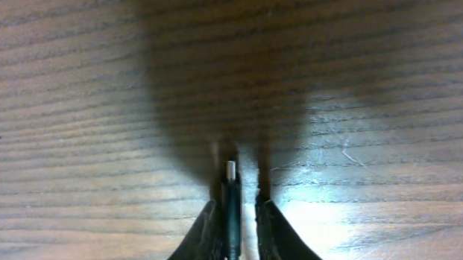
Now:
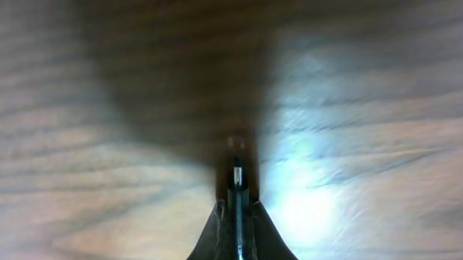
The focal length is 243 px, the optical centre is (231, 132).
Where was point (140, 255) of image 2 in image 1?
out of view
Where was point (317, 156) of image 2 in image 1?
[350, 222]
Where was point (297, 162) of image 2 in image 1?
[332, 226]
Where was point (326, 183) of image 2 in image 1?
[357, 245]
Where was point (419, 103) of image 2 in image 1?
[436, 188]
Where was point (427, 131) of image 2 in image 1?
[444, 209]
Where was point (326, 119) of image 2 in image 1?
[360, 194]
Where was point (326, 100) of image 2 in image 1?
[361, 180]
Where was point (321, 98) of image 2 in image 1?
[357, 179]
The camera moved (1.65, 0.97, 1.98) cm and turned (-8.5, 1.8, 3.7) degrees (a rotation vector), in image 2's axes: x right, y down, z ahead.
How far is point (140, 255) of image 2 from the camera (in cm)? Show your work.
Match in image 1: out of view, so can't triangulate
Estimated depth ≈ 12.9 cm
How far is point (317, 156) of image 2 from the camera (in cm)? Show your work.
Match in image 1: (350, 222)
Lens distortion: small
With the camera's turn undone = (350, 222) rotated by (8.5, -1.8, -3.7) degrees = (340, 175)
Disparity in x = 340 − 317 = 23 px
Pixels from centre = 340 − 231 = 109 px
Depth = (focal length × move right − pixels from centre × move ahead) / disparity = (243 × 1.65 − 109 × 1.98) / 23 = (400.95 − 215.82) / 23 = 185.13 / 23 = 8.0 cm
